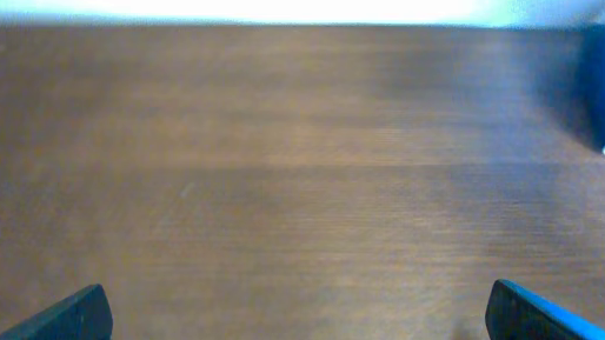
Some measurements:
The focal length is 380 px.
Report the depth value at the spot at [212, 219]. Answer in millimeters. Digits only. 316
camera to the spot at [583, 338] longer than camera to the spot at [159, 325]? no
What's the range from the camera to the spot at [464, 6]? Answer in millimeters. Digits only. 370
